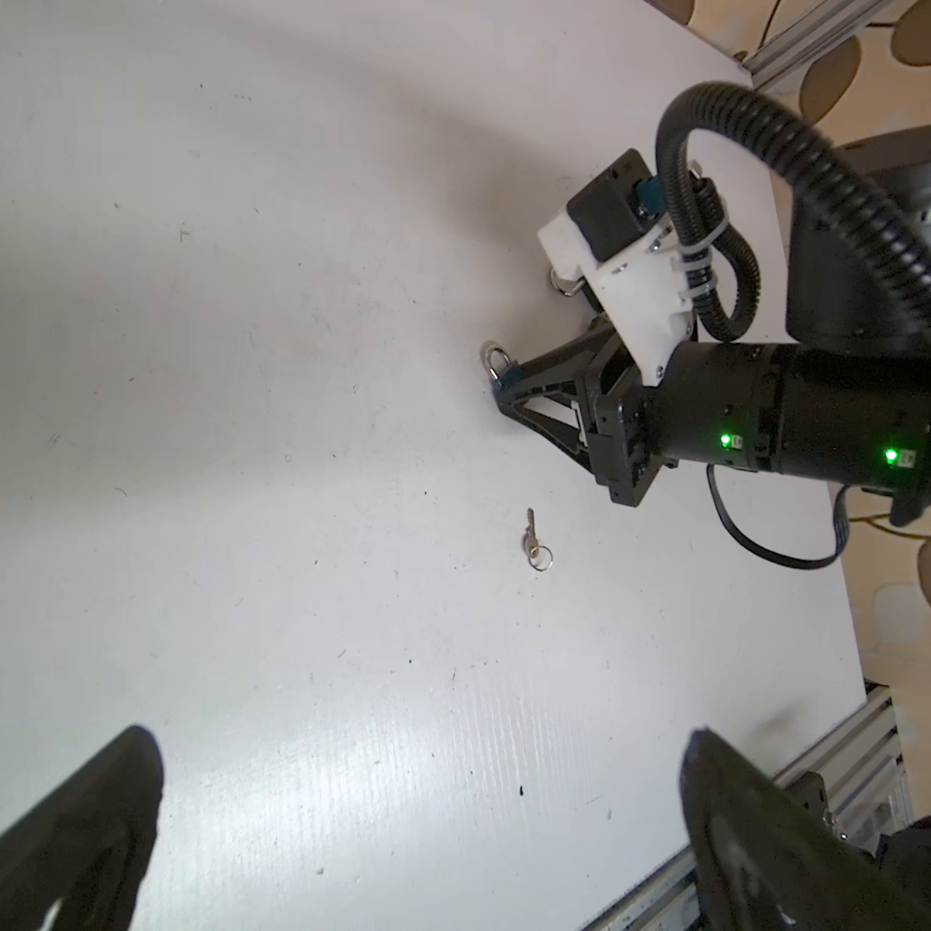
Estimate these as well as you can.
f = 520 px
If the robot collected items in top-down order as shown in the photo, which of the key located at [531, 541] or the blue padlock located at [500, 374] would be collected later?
The key
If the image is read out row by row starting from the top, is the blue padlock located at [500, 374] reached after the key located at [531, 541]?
No
